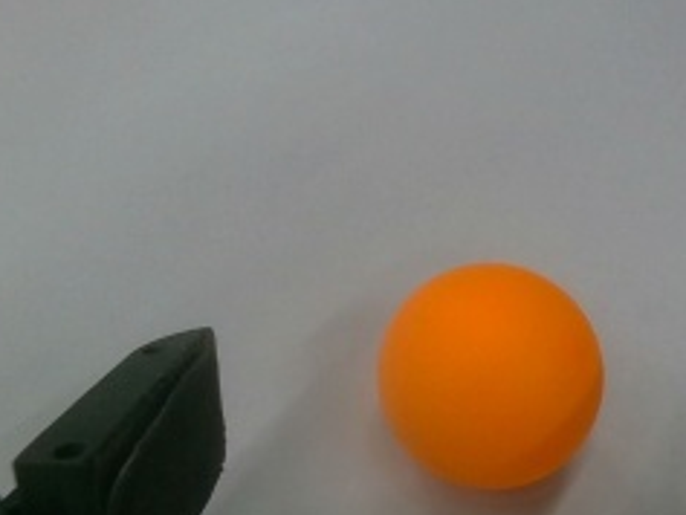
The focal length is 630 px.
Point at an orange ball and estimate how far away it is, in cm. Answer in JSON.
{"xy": [493, 365], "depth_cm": 9.7}
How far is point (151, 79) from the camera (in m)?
0.176
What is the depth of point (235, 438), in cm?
12.1
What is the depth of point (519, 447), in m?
0.100
